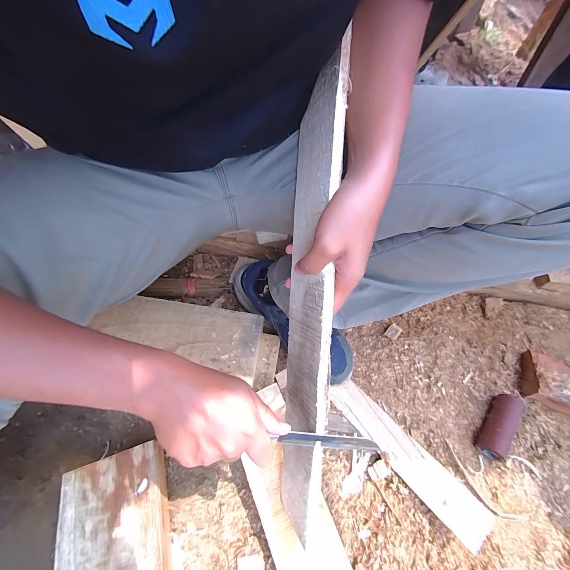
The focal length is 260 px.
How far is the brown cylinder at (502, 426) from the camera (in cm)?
43.5
